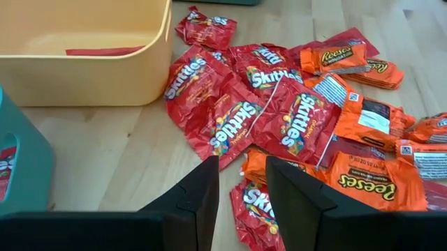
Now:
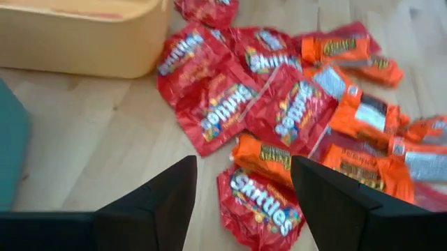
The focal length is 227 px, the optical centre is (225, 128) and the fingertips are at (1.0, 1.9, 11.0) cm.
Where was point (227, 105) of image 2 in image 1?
[233, 122]
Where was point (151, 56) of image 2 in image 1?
[158, 83]
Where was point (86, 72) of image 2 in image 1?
[101, 103]
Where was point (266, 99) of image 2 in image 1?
[270, 113]
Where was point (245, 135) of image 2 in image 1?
[253, 150]
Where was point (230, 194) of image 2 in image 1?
[243, 208]
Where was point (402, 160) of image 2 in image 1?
[411, 160]
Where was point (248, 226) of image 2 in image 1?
[264, 238]
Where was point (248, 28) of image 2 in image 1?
[247, 46]
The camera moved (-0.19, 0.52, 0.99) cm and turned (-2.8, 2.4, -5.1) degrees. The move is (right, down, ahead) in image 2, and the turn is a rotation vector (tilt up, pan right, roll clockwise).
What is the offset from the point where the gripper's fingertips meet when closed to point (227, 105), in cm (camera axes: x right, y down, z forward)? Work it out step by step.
Match in image 1: (233, 122)
Lens distortion: small
Corrected for the turn = (233, 122) rotated by (2.8, -2.4, 5.1) degrees = (225, 111)
Parallax in y = 111 - 105 = 6 px, too small to triangulate
Depth by eye ≈ 20.7 cm
Right of the camera = (x - centre x) * depth / focal length = (227 - 225) * 20.7 / 227 = 0.2 cm
Down from the camera = (y - centre y) * depth / focal length = (105 - 128) * 20.7 / 227 = -2.1 cm
Offset = (right, down, depth) - fingertips = (0.2, -2.1, 20.7) - (1.0, 1.9, 11.0) = (-0.8, -4.0, 9.7) cm
If I closed now, would that point be between the fingertips? no
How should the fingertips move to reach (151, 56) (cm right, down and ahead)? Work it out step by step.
Match in image 1: (158, 83)
Lens distortion: small
Corrected for the turn = (158, 83) rotated by (2.8, -2.4, 5.1) degrees = (152, 64)
Parallax in y = 64 - 56 = 8 px, too small to triangulate
Depth by eye ≈ 20.8 cm
Right of the camera = (x - centre x) * depth / focal length = (151 - 225) * 20.8 / 227 = -6.8 cm
Down from the camera = (y - centre y) * depth / focal length = (56 - 128) * 20.8 / 227 = -6.6 cm
Offset = (right, down, depth) - fingertips = (-6.8, -6.6, 20.8) - (1.0, 1.9, 11.0) = (-7.8, -8.5, 9.8) cm
If I closed now, would that point be between the fingertips? no
